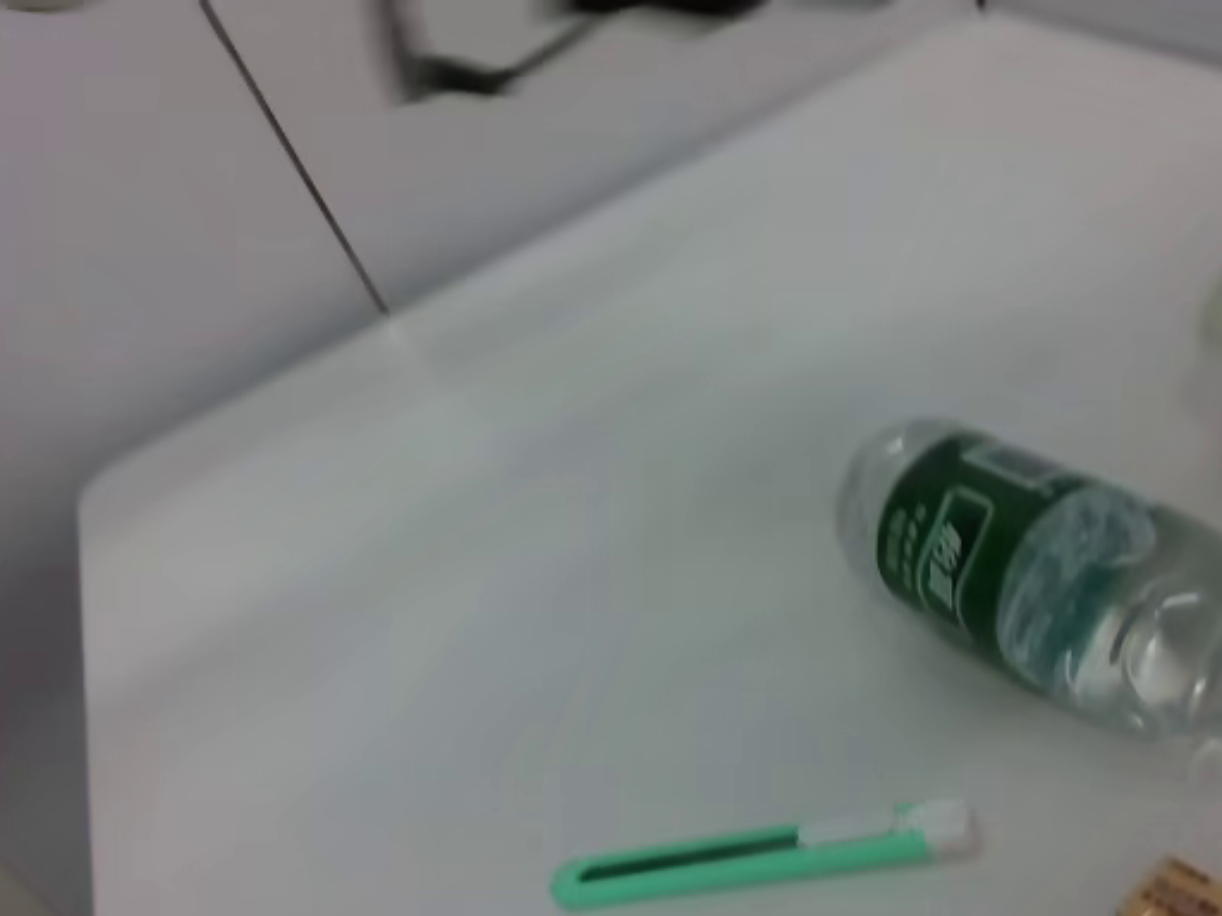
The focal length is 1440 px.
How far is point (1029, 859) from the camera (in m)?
0.38
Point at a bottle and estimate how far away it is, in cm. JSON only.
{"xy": [1091, 591], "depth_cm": 38.0}
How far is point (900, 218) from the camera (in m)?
0.70
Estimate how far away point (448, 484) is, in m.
0.66
